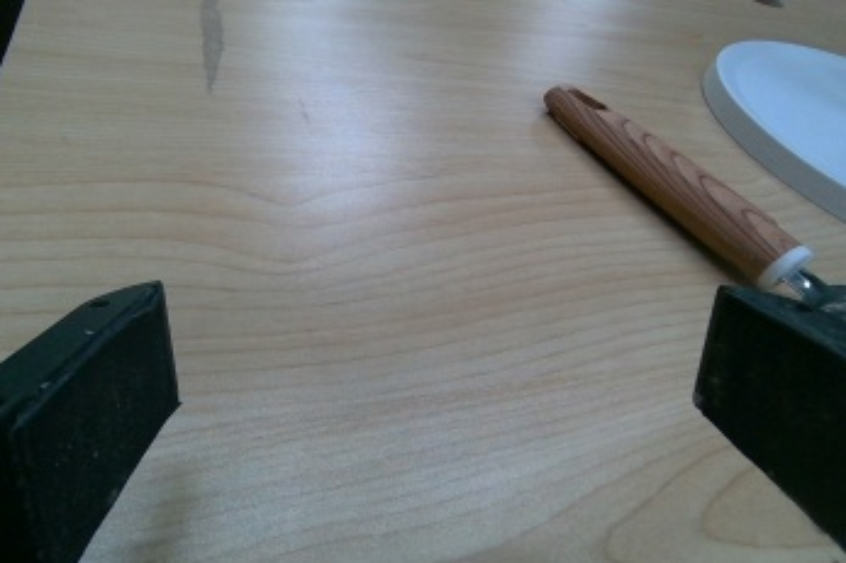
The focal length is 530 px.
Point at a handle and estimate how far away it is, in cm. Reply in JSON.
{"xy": [700, 203], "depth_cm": 19.0}
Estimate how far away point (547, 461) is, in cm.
12.8
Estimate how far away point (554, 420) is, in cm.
13.6
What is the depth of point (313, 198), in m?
0.173
